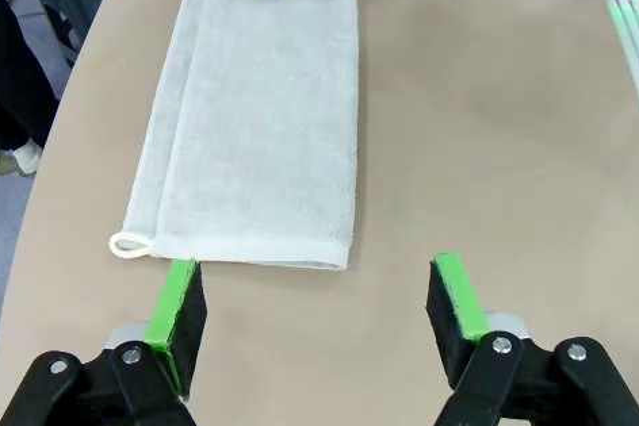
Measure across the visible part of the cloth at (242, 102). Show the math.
True size ≈ 18.6 cm
Edge pixels: (157, 97), (357, 109)
Size in the image = √((357 − 157)² + (109 − 97)²) = 200 px
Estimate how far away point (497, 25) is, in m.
0.481
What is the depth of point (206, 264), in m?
0.370
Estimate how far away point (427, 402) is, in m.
0.315
